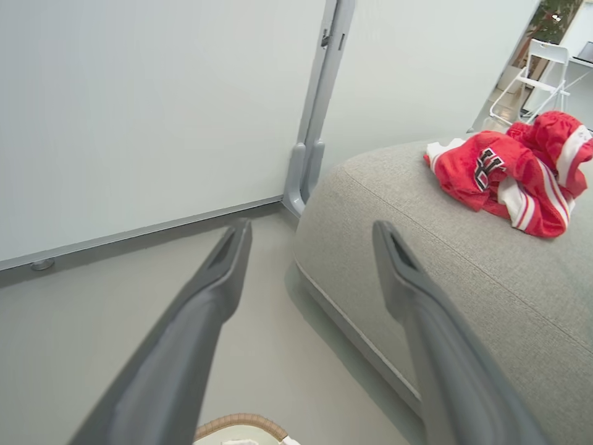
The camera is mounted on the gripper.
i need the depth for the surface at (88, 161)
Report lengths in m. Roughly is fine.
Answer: ~0.49 m
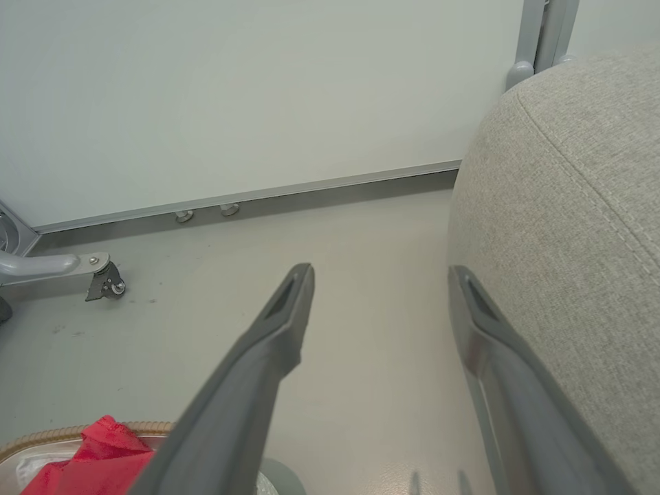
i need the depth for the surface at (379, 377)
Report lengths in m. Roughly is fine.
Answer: ~0.44 m
